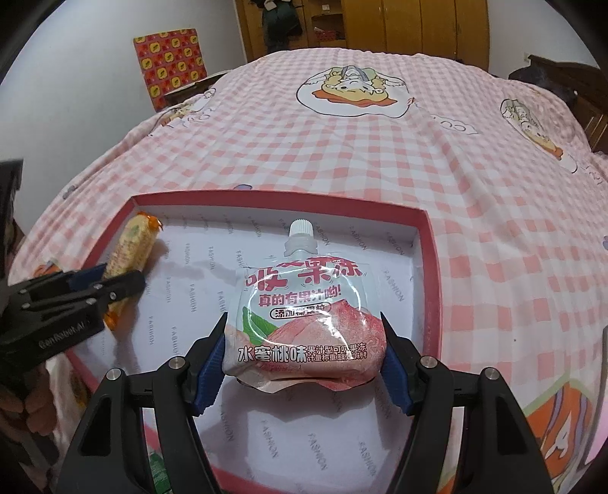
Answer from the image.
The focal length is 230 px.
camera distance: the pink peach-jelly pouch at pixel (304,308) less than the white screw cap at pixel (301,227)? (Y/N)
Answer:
Y
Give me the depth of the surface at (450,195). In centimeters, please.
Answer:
~19.8 cm
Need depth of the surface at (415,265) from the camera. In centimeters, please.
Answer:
~14.4 cm
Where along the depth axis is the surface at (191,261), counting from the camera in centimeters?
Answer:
~17.1 cm
